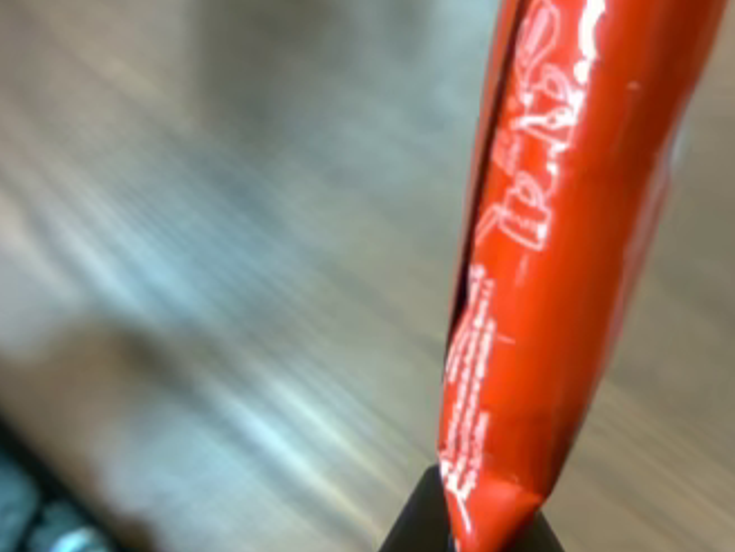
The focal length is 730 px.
Q: What distance separates the surface at x=581, y=490 from the camera? Tell me briefly.
A: 30.7 centimetres from the camera.
Q: is the surface at x=99, y=474 nearer to camera compared to the surface at x=556, y=346
A: No.
Q: How far is the surface at x=579, y=238 from where the picture was taken? Tell me briefly.
A: 6.2 centimetres from the camera.
